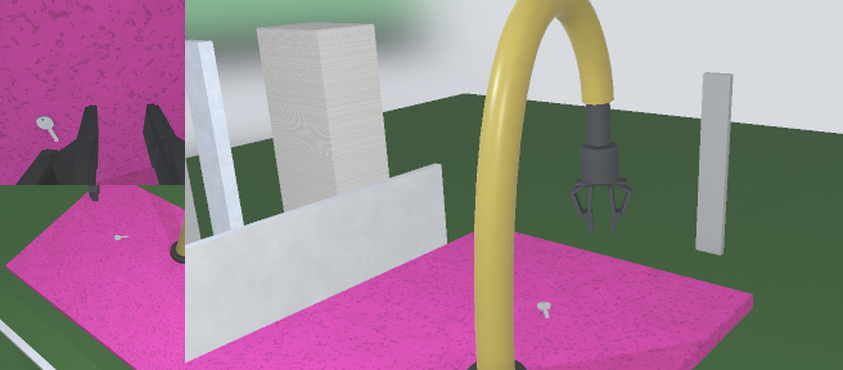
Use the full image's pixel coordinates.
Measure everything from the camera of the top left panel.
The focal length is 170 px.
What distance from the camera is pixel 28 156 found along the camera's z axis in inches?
11.72

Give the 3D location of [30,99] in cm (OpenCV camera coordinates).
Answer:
(-8.4, 1.0, 23.1)

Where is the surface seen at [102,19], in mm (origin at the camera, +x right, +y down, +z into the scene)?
(10, -77, 173)

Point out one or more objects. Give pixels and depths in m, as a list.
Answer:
- key (47,125): 0.253 m

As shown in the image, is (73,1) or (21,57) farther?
(21,57)

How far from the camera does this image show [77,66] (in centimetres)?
20.3

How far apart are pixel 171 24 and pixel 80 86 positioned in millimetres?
127

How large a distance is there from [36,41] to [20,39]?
17 mm

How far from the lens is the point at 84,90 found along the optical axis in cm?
22.1

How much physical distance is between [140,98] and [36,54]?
0.473 ft

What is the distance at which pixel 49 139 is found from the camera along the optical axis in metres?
0.273

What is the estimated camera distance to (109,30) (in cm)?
17.9

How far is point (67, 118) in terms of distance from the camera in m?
0.248

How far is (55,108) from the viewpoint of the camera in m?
0.239

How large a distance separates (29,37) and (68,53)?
0.044 m

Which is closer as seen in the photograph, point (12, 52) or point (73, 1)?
point (73, 1)

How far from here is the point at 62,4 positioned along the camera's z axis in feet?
0.548
